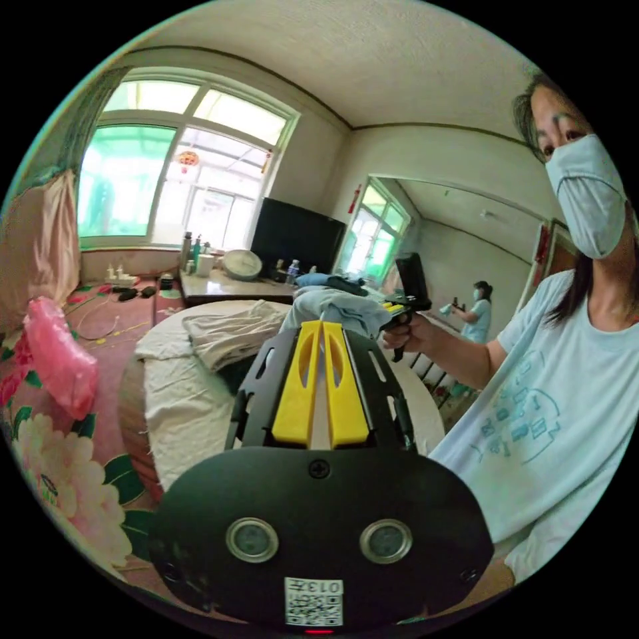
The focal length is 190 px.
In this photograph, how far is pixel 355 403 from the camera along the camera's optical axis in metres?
0.072

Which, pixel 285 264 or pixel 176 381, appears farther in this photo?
pixel 285 264

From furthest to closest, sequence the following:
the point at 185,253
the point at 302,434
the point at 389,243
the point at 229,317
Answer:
the point at 389,243 → the point at 185,253 → the point at 229,317 → the point at 302,434

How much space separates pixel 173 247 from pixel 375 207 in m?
2.642

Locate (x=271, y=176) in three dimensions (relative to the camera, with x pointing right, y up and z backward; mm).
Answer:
(-450, 1335, -1340)

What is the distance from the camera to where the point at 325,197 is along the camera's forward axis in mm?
1780

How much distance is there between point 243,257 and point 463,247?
3936 millimetres

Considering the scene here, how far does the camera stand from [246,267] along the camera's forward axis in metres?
1.376

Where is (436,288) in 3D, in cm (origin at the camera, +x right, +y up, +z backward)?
(240.8, 76.3, -344.6)

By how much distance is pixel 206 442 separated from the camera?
1.093ft

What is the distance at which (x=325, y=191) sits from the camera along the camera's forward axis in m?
1.730

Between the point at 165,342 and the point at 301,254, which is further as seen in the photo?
the point at 301,254

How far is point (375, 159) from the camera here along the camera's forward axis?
1.358 m

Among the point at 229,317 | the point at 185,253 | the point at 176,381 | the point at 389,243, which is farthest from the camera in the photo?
the point at 389,243

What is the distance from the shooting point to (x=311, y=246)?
1651mm

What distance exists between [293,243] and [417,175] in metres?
1.271

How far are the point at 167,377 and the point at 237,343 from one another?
9.89 inches

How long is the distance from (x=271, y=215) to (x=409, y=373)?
1.557 m

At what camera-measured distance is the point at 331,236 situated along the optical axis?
1.675 m

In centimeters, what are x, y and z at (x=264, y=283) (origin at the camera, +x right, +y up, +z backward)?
(-44.9, 32.8, -140.6)

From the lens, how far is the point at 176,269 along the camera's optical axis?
117.2cm

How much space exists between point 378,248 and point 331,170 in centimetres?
178.0

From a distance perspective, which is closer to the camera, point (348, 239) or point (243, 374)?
point (243, 374)
